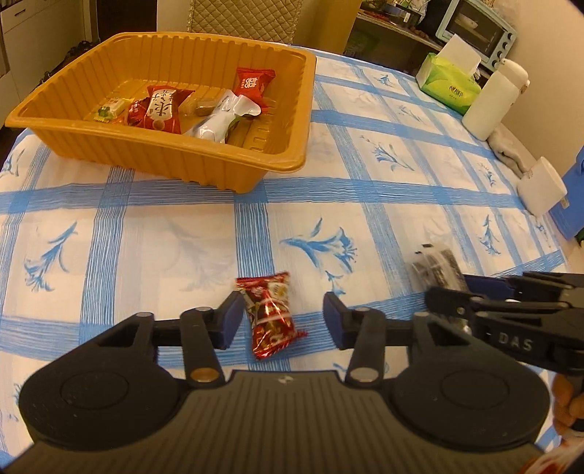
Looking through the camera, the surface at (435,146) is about 0.344 meters away.
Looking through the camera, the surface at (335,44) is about 0.834 meters away.
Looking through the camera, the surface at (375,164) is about 0.278 meters away.
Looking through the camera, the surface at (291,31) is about 0.862 meters away.
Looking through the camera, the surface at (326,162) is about 0.261 meters away.
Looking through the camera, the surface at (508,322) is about 0.099 meters away.
